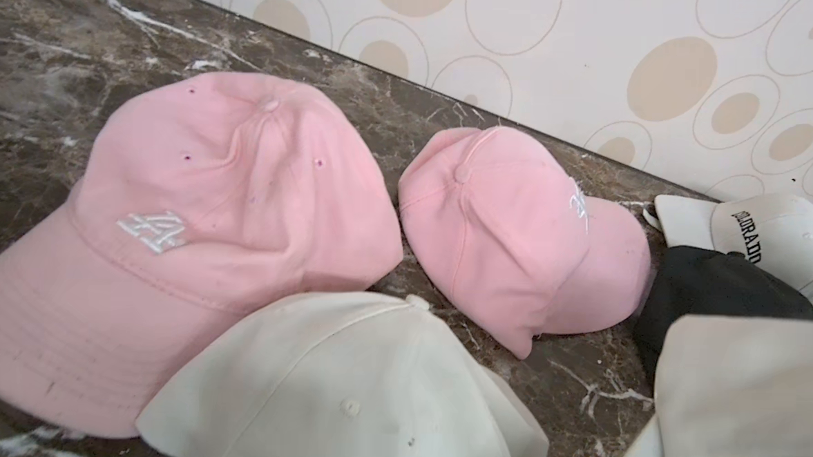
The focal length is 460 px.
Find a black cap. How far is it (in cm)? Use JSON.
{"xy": [706, 282], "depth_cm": 42.1}
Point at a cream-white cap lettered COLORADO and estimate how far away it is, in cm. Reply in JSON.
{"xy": [770, 228], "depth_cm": 52.5}
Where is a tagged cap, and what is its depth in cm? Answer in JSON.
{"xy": [226, 207], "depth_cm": 28.2}
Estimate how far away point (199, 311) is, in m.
0.26
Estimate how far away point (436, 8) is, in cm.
50.0
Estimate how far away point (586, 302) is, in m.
0.42
